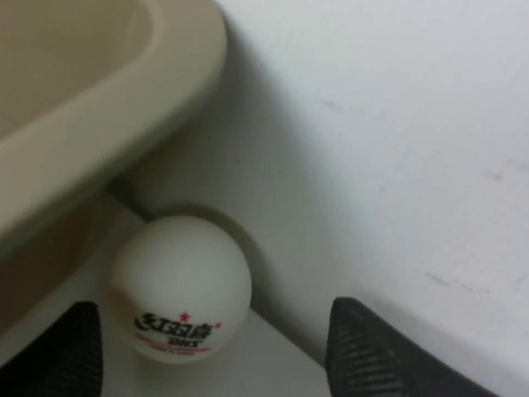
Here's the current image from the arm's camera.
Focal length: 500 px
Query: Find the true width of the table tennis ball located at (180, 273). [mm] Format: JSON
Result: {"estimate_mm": 37}
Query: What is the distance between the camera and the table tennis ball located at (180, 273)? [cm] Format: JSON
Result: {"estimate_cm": 12.3}
